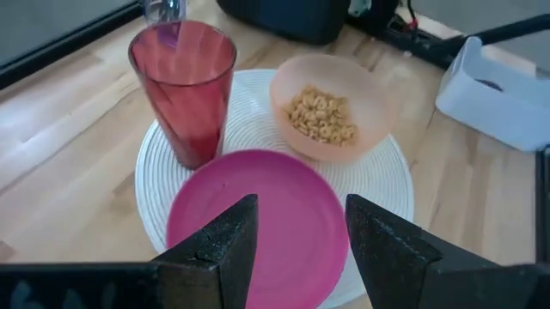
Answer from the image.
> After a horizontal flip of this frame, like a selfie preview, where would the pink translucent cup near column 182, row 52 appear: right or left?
Right
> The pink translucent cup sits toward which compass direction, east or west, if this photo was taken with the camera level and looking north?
West
